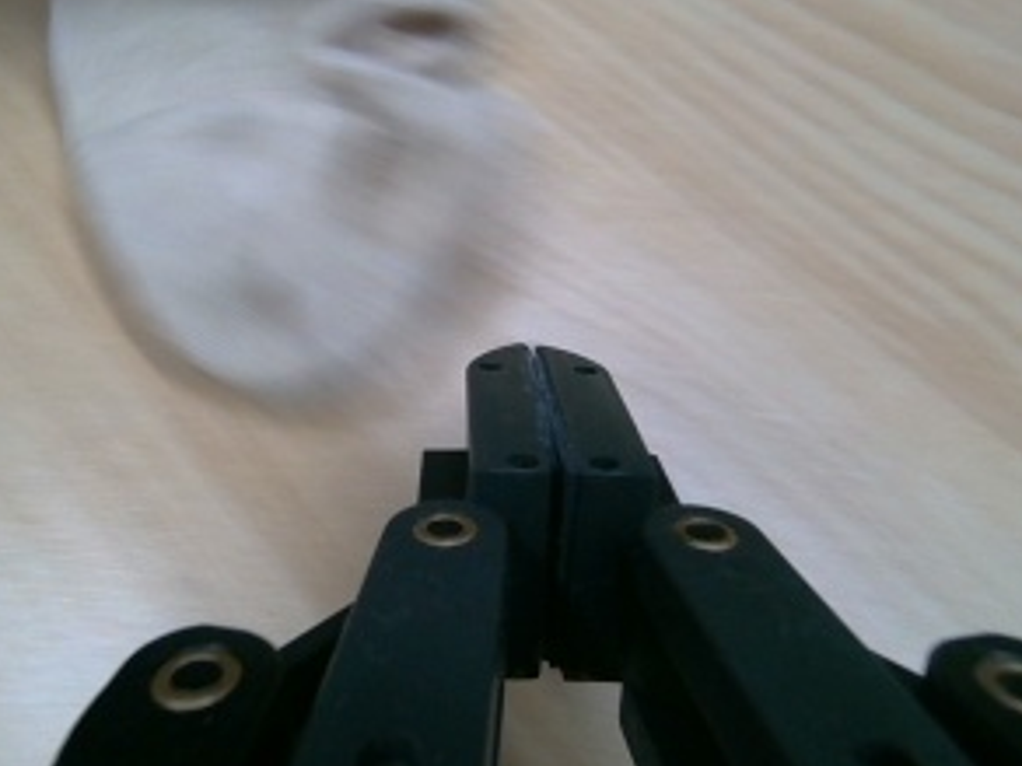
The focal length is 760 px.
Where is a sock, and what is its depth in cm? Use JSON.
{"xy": [285, 127], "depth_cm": 14.1}
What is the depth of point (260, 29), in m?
0.16
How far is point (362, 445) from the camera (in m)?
0.11
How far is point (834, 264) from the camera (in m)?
0.13
